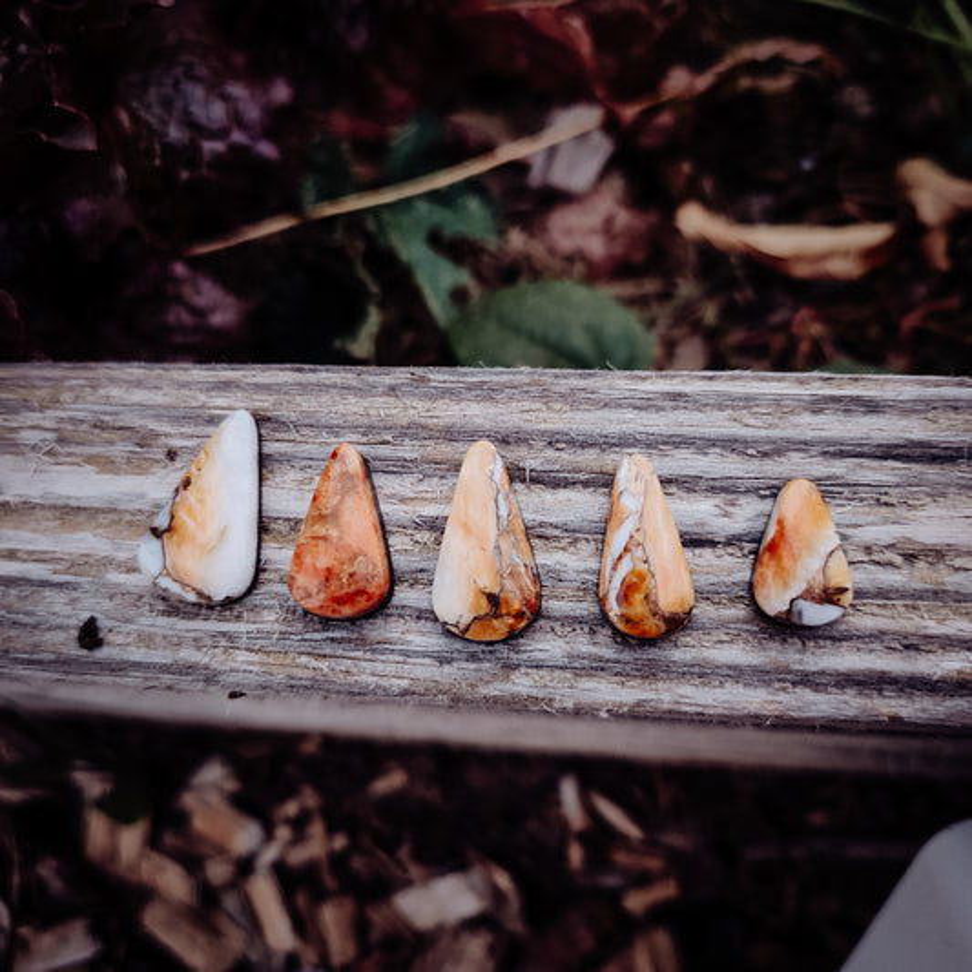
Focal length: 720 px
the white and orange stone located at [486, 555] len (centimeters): 3.1
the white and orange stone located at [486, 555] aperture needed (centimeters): 1.4
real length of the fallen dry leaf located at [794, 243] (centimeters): 4.6
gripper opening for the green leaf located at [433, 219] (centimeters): 2.5
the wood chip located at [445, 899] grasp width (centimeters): 1.0
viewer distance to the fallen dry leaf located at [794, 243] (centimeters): 15.2
